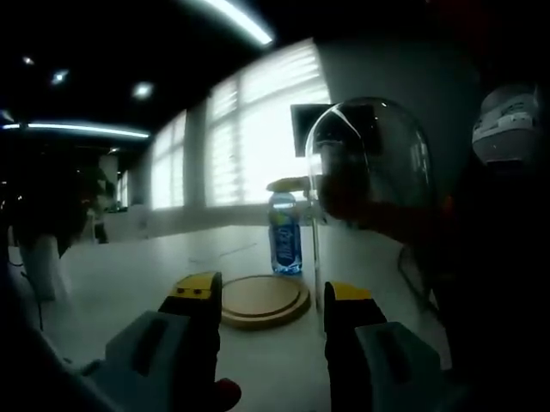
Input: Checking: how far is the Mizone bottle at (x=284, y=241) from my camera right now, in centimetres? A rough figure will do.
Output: Roughly 39 centimetres
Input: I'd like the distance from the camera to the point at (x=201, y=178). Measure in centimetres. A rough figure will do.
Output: Roughly 255 centimetres
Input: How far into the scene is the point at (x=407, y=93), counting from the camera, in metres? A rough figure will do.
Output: Roughly 1.05 metres
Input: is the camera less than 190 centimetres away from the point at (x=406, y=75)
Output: Yes
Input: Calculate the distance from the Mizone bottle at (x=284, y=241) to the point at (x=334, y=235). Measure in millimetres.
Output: Roughly 476 millimetres
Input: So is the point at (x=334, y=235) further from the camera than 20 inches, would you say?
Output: Yes
